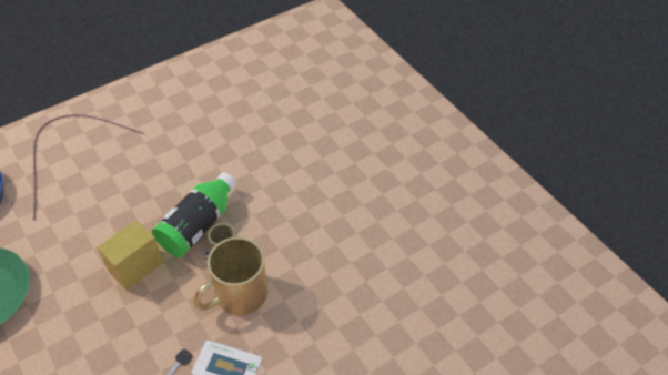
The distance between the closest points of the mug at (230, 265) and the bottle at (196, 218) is 0.063 m.
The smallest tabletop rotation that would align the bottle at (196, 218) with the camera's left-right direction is 57 degrees.
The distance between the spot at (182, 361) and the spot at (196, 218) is 0.218 m.
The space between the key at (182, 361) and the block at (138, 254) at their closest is 0.135 m.
